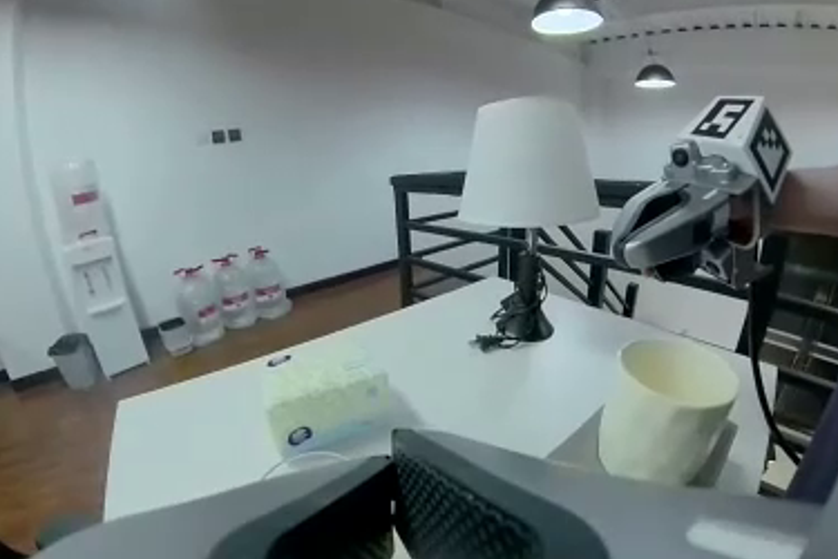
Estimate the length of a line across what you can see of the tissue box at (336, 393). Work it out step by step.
Real size ≈ 12.8 cm
Edge pixels: (264, 408), (387, 384)
Size in pixels = sqrt((387 - 264)^2 + (408 - 384)^2) = 125 px
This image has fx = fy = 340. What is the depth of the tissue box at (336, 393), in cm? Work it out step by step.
Distance = focal length * real size / size in pixels = 340 * 12.8 / 125 = 34.8 cm
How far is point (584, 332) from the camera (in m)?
0.53
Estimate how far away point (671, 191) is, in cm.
24.7
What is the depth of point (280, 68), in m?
2.26
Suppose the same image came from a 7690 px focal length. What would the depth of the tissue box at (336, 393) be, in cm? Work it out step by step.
Distance = focal length * real size / size in pixels = 7690 * 12.8 / 125 = 787.5 cm
